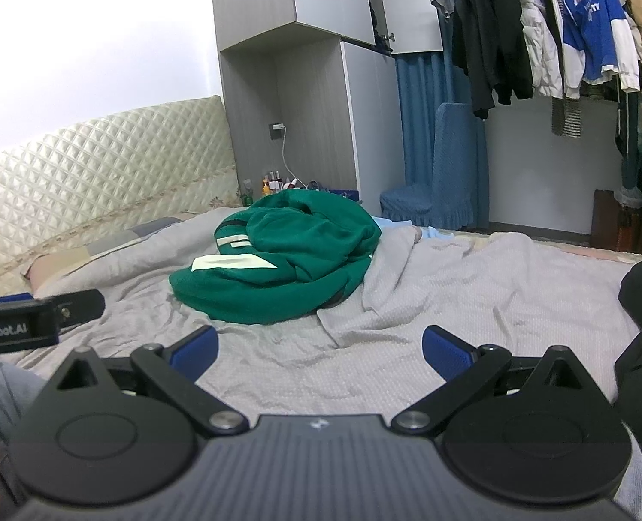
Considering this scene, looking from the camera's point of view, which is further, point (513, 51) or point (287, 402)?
point (513, 51)

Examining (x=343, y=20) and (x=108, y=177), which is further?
(x=343, y=20)

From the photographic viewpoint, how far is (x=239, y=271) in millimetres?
576

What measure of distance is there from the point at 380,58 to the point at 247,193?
1.212 m

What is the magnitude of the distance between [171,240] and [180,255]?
56 mm

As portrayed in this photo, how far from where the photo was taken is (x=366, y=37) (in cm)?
149.8

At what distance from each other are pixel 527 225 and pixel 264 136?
2.002 metres

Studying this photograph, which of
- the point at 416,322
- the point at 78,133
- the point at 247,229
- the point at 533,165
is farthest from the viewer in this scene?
the point at 533,165

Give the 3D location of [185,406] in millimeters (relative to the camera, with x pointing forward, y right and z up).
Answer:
(60, -30, -32)

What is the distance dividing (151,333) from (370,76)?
172.9cm

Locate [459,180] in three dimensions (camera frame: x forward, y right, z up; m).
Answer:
(1.616, 0.771, 0.441)

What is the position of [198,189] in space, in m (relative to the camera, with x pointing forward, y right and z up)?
(1.284, -0.533, 0.305)

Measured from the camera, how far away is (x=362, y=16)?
4.674ft

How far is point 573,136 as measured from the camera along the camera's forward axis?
4.045ft

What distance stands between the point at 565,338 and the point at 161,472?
0.518 m

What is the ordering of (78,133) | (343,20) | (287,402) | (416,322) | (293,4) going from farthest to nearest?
(343,20)
(293,4)
(78,133)
(416,322)
(287,402)

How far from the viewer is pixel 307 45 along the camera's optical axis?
140.4 cm

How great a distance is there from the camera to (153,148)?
1.068 meters

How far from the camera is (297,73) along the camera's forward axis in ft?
4.992

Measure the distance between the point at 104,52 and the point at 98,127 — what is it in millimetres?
365

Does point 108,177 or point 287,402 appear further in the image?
point 108,177

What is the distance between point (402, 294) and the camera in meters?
0.527

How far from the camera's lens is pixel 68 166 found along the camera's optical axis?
0.809 m
